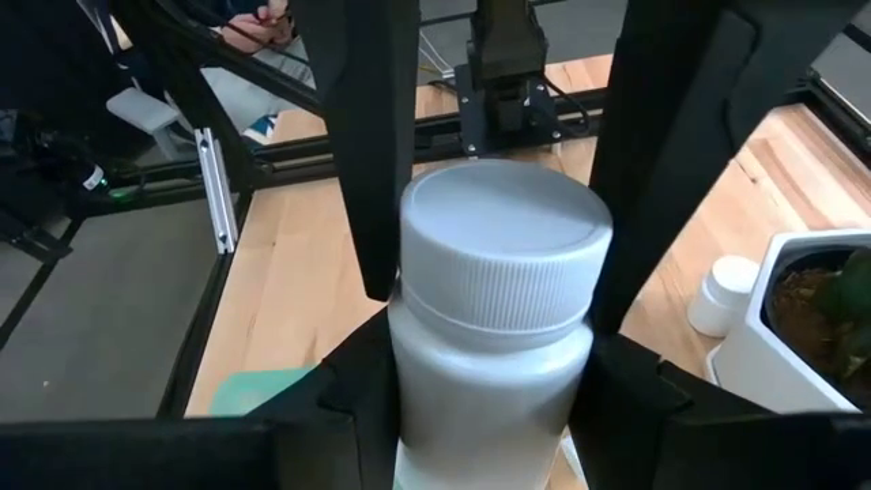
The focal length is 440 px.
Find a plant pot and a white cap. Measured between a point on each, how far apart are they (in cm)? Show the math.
Plant pot: at (757, 368), depth: about 26.3 cm
White cap: at (506, 223), depth: about 7.0 cm
Difference across the image: about 19.5 cm
Depth difference = 26.3 - 7.0 = 19.3 cm
Straight-line distance = sqrt(difference across the image^2 + depth difference^2) = sqrt(19.5^2 + 19.3^2) = 27.4 cm
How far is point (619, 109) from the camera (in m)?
0.081
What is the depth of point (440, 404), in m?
0.078
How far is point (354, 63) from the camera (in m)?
0.062
